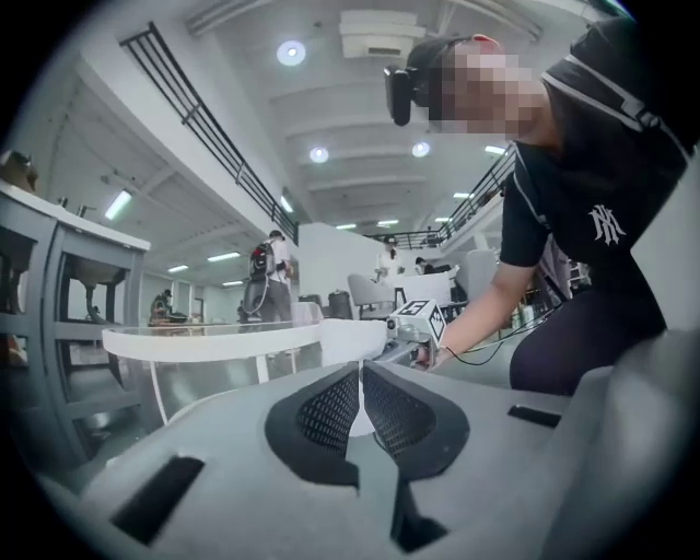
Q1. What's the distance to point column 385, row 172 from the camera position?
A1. Approximately 6.49 metres

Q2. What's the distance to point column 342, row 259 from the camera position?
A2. Approximately 5.39 metres

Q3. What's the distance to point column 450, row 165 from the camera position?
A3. Approximately 5.60 metres

